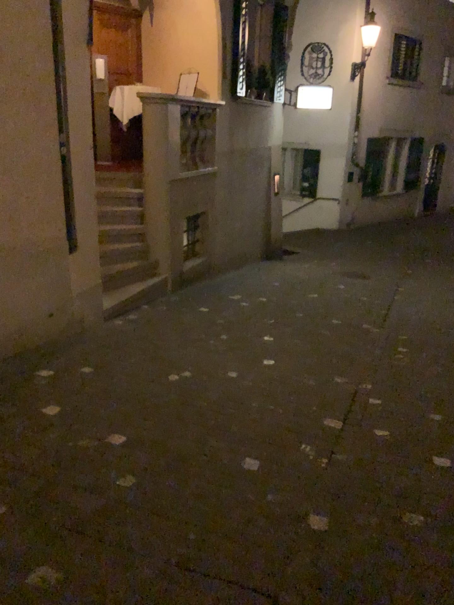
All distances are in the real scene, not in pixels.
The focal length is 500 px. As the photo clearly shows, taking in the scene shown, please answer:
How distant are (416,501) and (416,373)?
199cm

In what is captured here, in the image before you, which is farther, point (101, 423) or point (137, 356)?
point (137, 356)

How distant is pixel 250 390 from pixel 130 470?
1346mm

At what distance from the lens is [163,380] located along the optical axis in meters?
3.62

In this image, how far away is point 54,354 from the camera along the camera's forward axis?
12.5 feet

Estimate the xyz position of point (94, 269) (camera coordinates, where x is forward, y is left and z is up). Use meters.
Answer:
(4.61, 1.20, 0.24)

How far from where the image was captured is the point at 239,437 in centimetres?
292

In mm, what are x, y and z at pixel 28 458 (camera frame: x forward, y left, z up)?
(2465, 967, -796)

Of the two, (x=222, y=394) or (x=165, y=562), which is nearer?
(x=165, y=562)

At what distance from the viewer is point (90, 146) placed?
4270mm

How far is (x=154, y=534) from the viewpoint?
2.06m

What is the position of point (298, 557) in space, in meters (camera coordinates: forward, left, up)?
(2.02, -0.29, -1.05)

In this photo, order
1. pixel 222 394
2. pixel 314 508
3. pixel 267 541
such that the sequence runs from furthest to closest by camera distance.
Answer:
1. pixel 222 394
2. pixel 314 508
3. pixel 267 541

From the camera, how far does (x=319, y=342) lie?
4848 mm

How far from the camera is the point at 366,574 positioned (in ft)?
6.37

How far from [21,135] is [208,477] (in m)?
2.61

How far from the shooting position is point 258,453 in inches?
109

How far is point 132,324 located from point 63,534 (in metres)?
2.90

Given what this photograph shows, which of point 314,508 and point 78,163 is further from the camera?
point 78,163

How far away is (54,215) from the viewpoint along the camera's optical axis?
3924 mm

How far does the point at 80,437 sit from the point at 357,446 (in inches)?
61.7

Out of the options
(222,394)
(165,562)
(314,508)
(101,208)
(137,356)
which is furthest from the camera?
(101,208)

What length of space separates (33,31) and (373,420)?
138 inches
